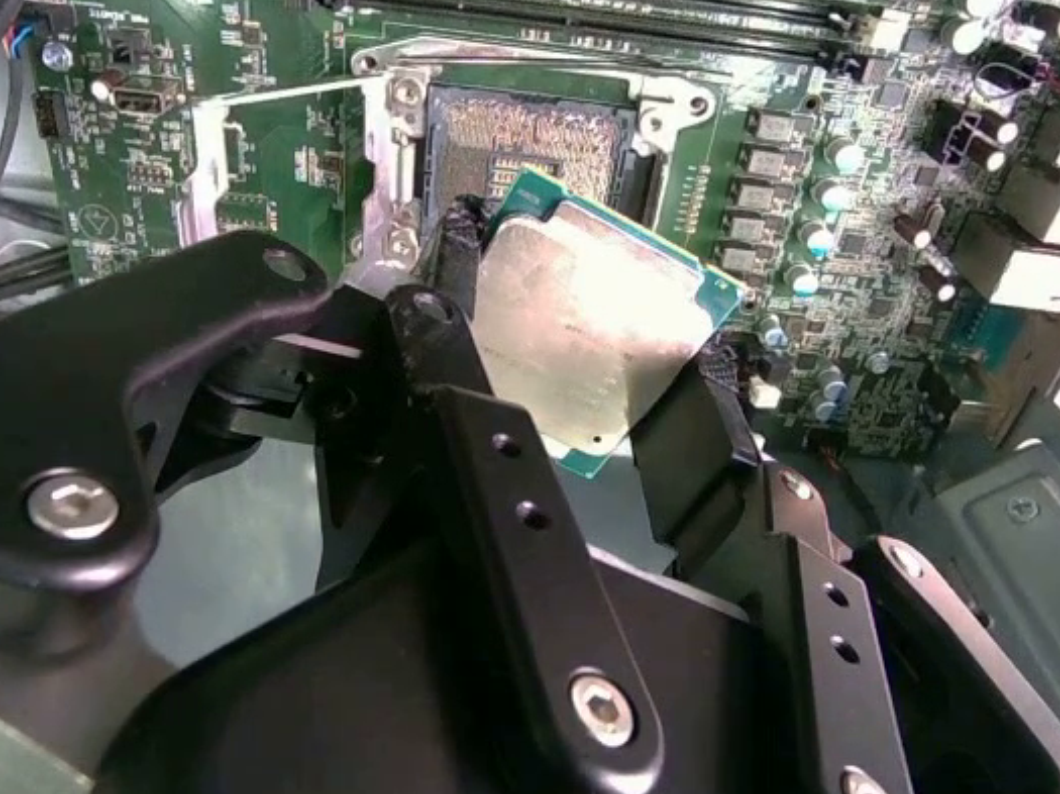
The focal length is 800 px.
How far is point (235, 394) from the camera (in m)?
0.108
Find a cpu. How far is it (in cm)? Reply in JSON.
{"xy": [582, 318], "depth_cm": 14.2}
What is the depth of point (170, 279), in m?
0.092
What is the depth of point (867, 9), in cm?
21.0
